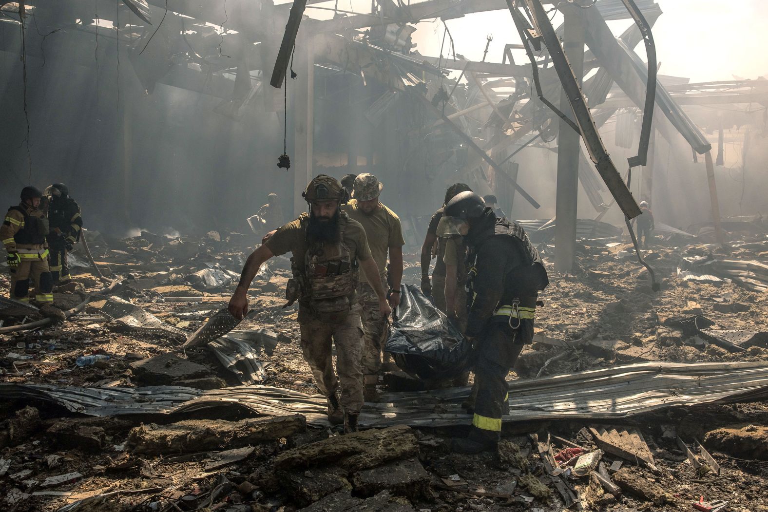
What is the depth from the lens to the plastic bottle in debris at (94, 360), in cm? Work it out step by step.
Edges: (75, 362), (109, 358)
Actual span across the view ≈ 31.1 cm
Span in the image = √((109 - 75)² + (362 - 358)²) = 34 px
Focal length ≈ 510 px
Distance = focal length · actual span / span in the image = 510 · 31.1 / 34 = 466.5 cm
